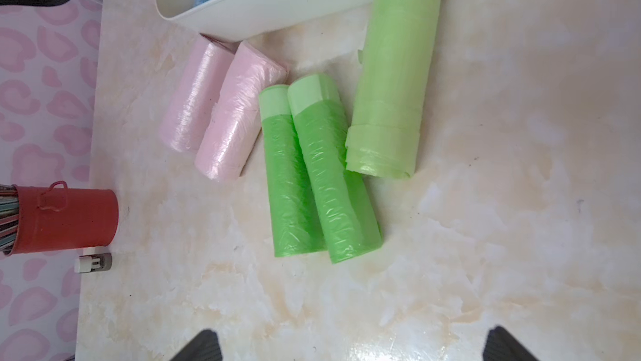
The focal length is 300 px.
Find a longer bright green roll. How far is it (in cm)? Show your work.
Location: (297, 234)
Endpoints: (273, 85), (300, 253)
Size in pixels = √((300 − 273)² + (253 − 85)²) = 170 px
Actual size ≈ 14.5 cm
Depth = focal length × actual size / size in pixels = 300 × 14.5 / 170 = 25.6 cm
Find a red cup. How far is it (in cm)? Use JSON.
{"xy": [66, 219], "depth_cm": 44.6}
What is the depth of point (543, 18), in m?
0.207
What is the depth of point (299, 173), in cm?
27.1
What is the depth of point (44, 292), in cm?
58.2
